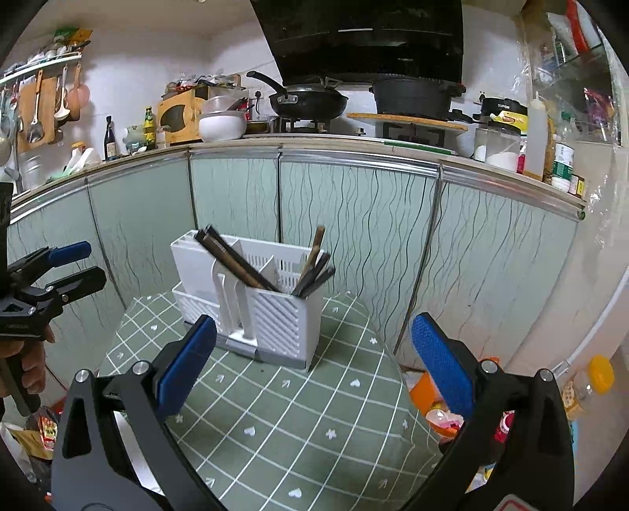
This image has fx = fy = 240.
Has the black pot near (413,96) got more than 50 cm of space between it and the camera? yep
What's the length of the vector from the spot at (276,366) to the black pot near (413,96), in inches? about 32.1 in
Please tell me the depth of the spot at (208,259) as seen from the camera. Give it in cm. about 31.8 cm
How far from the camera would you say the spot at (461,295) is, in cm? about 56.0 cm
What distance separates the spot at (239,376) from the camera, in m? about 0.335 m
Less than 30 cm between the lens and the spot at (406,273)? nope
